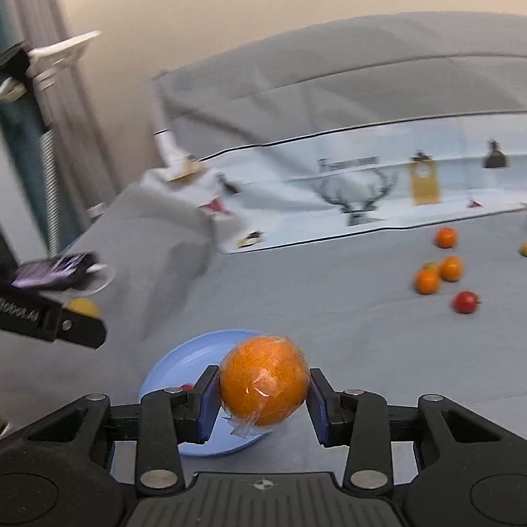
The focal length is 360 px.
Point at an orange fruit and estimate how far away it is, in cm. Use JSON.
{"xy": [263, 375], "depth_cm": 12.4}
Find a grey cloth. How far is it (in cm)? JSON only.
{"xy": [356, 71], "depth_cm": 62.1}
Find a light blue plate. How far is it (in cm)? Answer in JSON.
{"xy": [184, 364], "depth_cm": 48.2}
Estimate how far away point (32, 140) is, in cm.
81.3
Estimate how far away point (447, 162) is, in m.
0.642
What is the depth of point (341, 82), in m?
0.642
